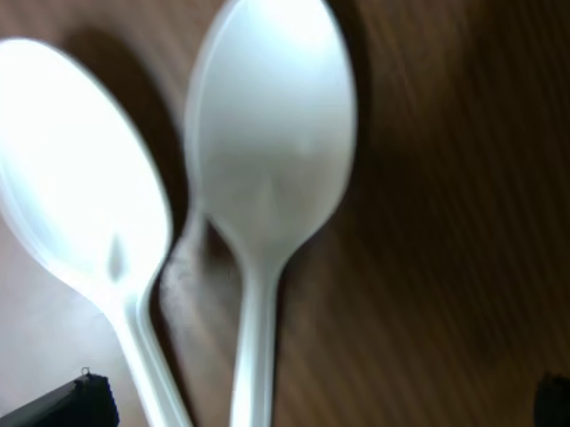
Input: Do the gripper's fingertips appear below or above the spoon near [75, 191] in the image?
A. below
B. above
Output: A
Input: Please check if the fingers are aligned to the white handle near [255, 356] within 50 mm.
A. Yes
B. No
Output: A
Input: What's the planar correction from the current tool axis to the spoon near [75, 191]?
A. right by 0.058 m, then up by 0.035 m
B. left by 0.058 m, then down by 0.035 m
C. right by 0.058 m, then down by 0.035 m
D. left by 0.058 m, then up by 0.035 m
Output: D
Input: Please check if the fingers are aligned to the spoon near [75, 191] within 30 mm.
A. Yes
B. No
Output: B
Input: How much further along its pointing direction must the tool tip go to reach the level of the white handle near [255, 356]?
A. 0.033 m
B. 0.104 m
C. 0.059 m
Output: A
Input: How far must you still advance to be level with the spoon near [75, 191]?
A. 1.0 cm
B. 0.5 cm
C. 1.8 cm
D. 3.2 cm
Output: D
